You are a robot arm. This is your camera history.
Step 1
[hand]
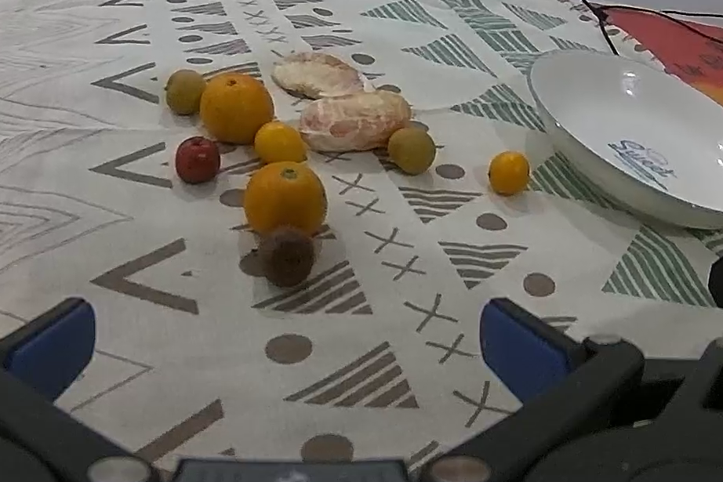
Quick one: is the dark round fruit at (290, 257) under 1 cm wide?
No.

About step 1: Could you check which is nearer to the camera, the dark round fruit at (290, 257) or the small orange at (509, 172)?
dark round fruit

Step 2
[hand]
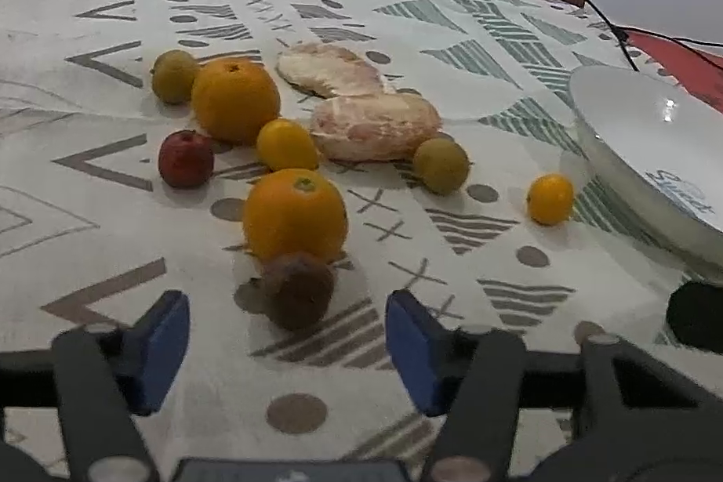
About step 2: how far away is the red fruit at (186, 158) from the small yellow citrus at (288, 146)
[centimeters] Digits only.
4.5

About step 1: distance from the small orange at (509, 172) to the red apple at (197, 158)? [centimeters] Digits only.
16.8

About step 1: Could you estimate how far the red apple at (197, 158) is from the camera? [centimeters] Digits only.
29.1

